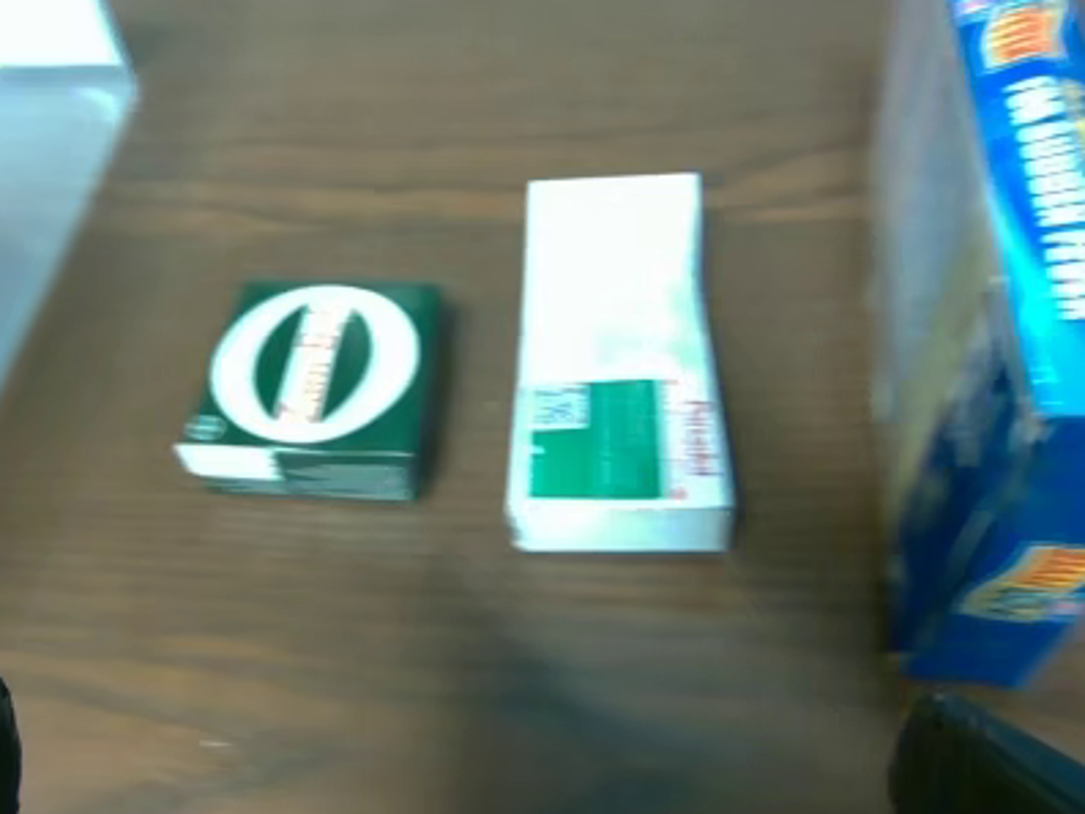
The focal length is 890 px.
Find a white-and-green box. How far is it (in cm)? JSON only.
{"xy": [621, 487], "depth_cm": 21.2}
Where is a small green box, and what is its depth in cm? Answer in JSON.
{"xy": [312, 416], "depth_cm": 23.6}
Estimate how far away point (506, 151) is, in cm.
32.9
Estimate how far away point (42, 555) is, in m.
0.248
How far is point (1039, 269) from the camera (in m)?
0.139
